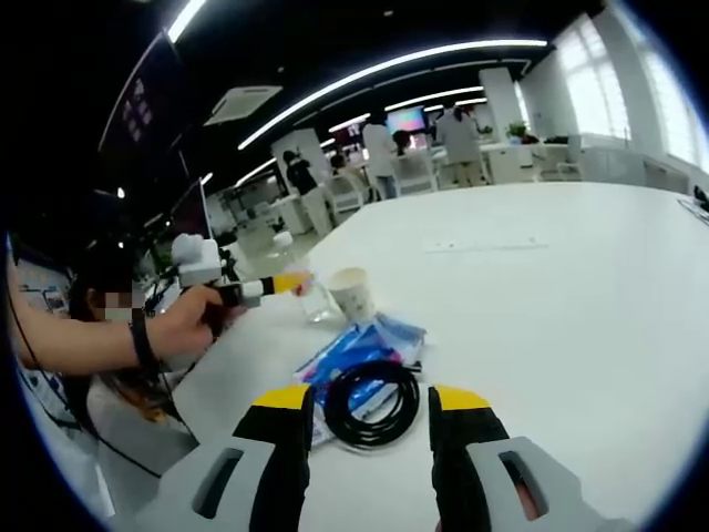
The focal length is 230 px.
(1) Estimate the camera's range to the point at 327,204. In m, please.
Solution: Around 3.64 metres.
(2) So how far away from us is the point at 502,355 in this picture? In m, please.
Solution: Around 0.25 metres.
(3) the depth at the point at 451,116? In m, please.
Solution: Around 2.14 metres.
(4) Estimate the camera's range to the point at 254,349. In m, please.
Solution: Around 0.43 metres.
